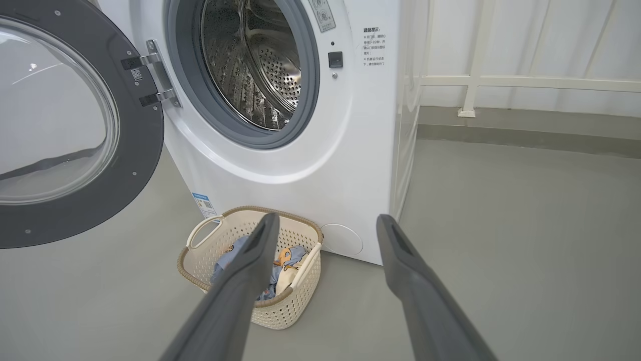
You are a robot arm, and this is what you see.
1. Less than 300 millimeters between the lens and the metal hinge at column 162, row 76? (Y/N)
N
2. Less than 2000 millimeters between the lens and the spot at pixel column 515, row 53? (Y/N)
Y
3. Less than 600 millimeters between the lens and the spot at pixel column 284, row 260? (Y/N)
Y
4. Less than 700 millimeters between the lens and the spot at pixel column 169, row 194? (Y/N)
N
